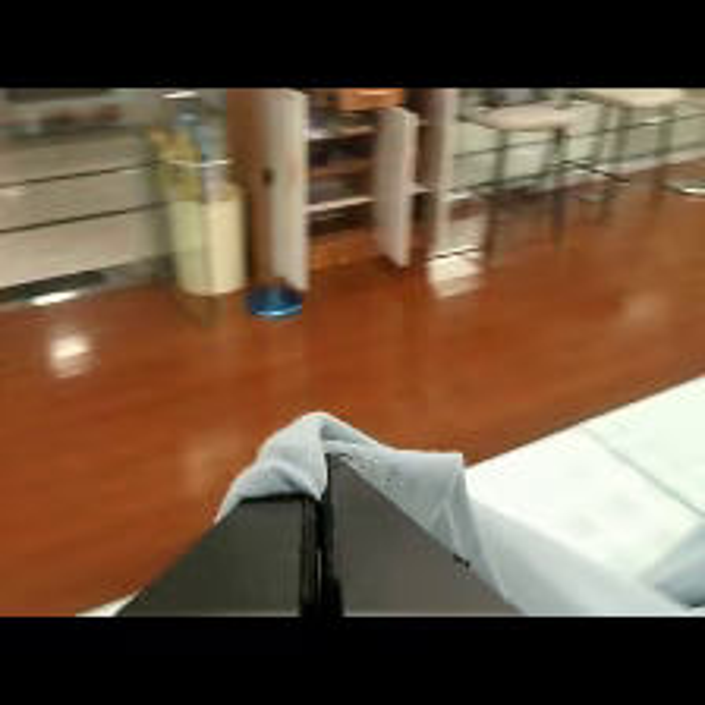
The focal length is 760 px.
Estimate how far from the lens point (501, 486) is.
1072 mm

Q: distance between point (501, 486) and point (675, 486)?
257 mm

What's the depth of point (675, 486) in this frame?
1095 mm

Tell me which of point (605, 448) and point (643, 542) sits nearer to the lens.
point (643, 542)

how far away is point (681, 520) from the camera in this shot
1029 mm

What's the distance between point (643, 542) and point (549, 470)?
169 mm

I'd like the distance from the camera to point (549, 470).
1108 mm

